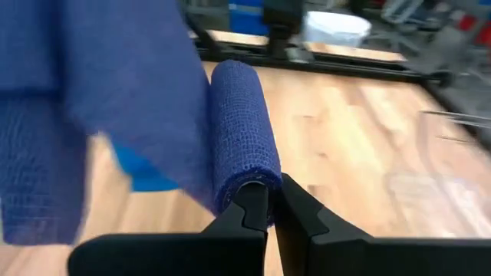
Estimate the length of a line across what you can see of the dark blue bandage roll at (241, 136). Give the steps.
Physical size ≈ 2.8 cm
Edges: (213, 137), (272, 135)
Size in the image = √((272 - 213)² + (137 - 135)²) = 59 px
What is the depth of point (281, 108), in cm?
45.5
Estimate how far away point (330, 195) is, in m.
0.33
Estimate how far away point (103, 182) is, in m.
0.30
